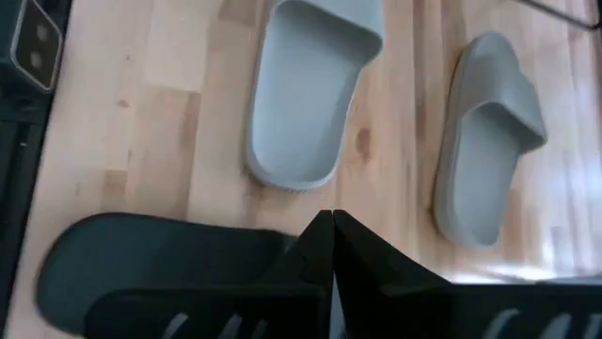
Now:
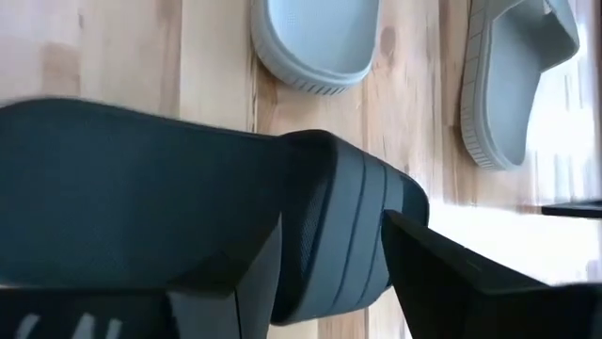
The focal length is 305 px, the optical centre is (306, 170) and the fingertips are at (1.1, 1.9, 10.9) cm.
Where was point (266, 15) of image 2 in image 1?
[250, 146]
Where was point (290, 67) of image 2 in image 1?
[266, 180]
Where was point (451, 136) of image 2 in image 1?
[427, 216]
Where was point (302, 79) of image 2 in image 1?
[276, 186]
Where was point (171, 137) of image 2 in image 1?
[182, 231]
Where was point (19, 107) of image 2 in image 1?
[90, 219]
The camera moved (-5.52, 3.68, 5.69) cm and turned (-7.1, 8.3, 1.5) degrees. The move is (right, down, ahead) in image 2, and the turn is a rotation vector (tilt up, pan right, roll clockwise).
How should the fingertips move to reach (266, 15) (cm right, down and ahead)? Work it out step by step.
In image 1: (250, 146)
Lens distortion: small
Without the rotation = (250, 146) rotated by (7.1, -8.3, -1.5) degrees = (200, 108)
Shift in y = 108 − 15 = 93 px
Pixels from centre = 108 − 170 = -62 px
Depth = (focal length × move down − pixels from centre × move ahead) / shift = (305 × 3.68 − (-62) × 5.69) / 93 = (1122.4 − (-352.78)) / 93 = 1475.18 / 93 = 15.9 cm
Right of the camera = (x − centre x) × depth / focal length = (266 − 306) × 15.9 / 305 = -2.1 cm
Down from the camera = (y − centre y) × depth / focal length = (15 − 170) × 15.9 / 305 = -8.1 cm
From the fingertips = (right, down, depth) − fingertips = (-2.1, -8.1, 15.9) − (1.1, 1.9, 10.9) = (-3.2, -10.0, 5.0) cm
If I closed now, would that point be between the fingertips? no
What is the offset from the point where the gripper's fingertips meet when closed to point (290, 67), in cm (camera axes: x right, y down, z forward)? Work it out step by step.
In image 1: (266, 180)
Lens distortion: small
Without the rotation = (266, 180) rotated by (7.1, -8.3, -1.5) degrees = (219, 143)
Shift in y = 143 − 67 = 76 px
Pixels from centre = 143 − 170 = -27 px
Depth = (focal length × move down − pixels from centre × move ahead) / shift = (305 × 3.68 − (-27) × 5.69) / 76 = (1122.4 − (-153.63)) / 76 = 1276.03 / 76 = 16.8 cm
Right of the camera = (x − centre x) × depth / focal length = (290 − 306) × 16.8 / 305 = -0.9 cm
Down from the camera = (y − centre y) × depth / focal length = (67 − 170) × 16.8 / 305 = -5.7 cm
From the fingertips = (right, down, depth) − fingertips = (-0.9, -5.7, 16.8) − (1.1, 1.9, 10.9) = (-2.0, -7.6, 5.9) cm
If I closed now, would that point be between the fingertips? no
